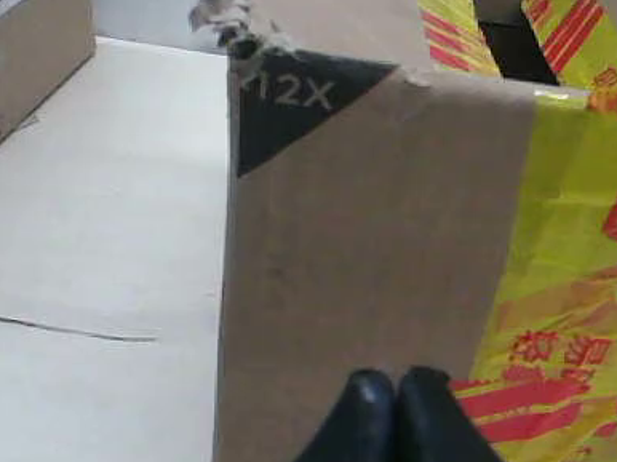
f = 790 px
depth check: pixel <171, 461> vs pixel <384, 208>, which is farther Pixel <171, 461>
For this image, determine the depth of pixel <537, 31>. 401mm
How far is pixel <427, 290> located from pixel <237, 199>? 44mm
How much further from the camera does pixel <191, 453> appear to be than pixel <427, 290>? 179mm
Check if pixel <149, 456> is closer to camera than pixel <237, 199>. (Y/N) N
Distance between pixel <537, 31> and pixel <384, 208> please 289mm
